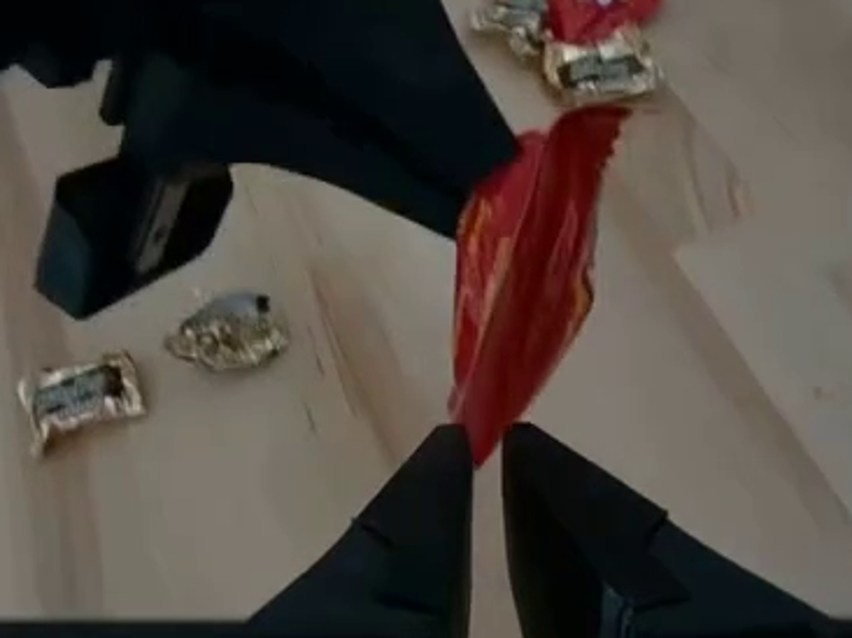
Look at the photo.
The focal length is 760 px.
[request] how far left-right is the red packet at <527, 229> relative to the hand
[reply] right 1.0 centimetres
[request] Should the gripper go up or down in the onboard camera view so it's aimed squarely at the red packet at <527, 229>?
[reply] up
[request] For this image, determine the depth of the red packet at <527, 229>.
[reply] 12.2 centimetres
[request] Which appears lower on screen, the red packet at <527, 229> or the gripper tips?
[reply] the gripper tips
